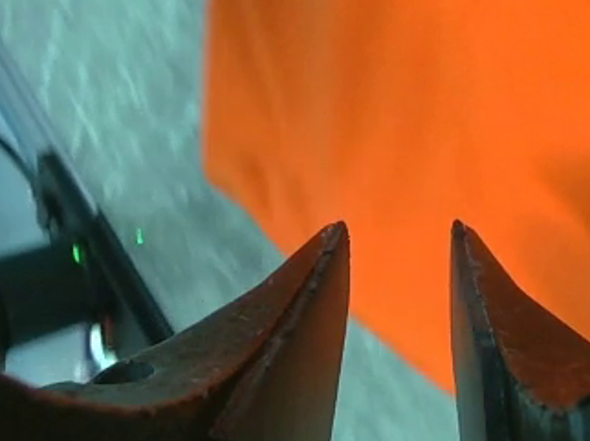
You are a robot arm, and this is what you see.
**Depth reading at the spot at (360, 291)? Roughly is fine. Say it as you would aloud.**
twenty-four centimetres

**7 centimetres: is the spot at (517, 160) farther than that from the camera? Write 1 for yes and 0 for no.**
1

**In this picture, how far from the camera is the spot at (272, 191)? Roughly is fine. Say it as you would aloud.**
twenty-seven centimetres

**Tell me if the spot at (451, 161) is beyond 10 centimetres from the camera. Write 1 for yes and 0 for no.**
1

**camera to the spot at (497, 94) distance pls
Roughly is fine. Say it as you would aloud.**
eighteen centimetres

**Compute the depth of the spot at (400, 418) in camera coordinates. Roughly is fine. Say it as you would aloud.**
twenty-seven centimetres

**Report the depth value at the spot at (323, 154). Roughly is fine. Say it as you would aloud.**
twenty-four centimetres

